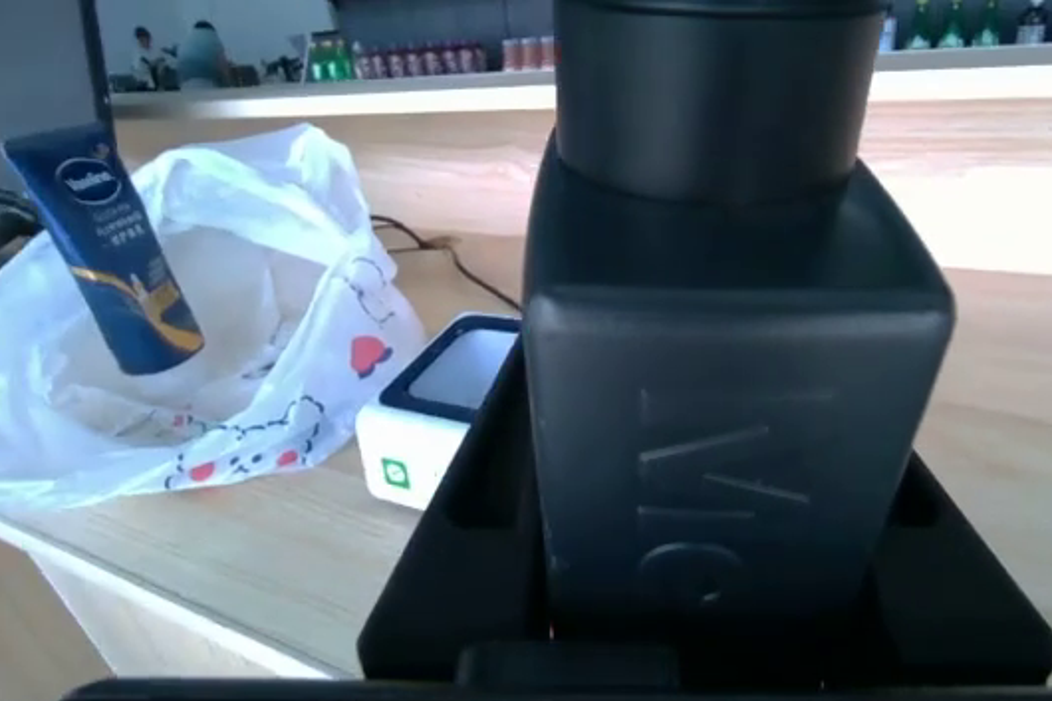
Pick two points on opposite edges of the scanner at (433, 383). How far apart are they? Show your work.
Physical size ≈ 11.8 cm
Endpoints: (374, 496), (469, 315)
Apparent size = √((469 - 374)² + (496 - 315)²) = 204 px
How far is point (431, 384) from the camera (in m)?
0.36
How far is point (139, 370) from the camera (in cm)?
46.9
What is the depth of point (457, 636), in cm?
6.8
